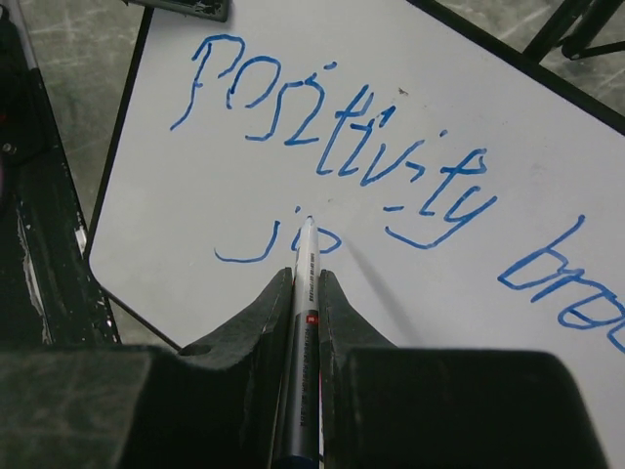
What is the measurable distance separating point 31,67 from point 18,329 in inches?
12.20

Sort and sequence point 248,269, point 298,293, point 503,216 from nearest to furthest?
point 298,293 → point 503,216 → point 248,269

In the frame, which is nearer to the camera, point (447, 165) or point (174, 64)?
point (447, 165)

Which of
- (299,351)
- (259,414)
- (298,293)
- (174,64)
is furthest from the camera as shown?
(174,64)

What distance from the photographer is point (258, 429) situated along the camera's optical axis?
73 mm

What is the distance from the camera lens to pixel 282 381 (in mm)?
99

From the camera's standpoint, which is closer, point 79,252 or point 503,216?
point 503,216

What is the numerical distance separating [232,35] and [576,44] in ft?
1.034

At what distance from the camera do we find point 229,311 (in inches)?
10.97

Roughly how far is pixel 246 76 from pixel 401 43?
8.6 centimetres

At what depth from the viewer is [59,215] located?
407 mm

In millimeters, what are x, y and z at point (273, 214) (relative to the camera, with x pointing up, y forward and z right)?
(11, 238, -28)

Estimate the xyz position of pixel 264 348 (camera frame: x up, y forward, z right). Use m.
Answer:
(-0.025, 0.082, -0.012)

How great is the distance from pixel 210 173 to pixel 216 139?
0.023 m

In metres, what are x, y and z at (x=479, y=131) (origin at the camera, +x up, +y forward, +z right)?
(0.049, 0.185, 0.076)

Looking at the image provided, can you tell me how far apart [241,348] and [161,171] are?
20.8 cm

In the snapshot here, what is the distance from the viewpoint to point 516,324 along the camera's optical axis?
0.211m

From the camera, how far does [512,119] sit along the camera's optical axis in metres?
0.178

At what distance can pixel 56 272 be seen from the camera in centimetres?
39.2

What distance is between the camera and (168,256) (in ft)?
0.921

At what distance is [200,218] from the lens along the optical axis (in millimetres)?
258

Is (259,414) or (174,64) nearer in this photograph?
(259,414)

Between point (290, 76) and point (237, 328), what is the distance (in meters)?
0.155
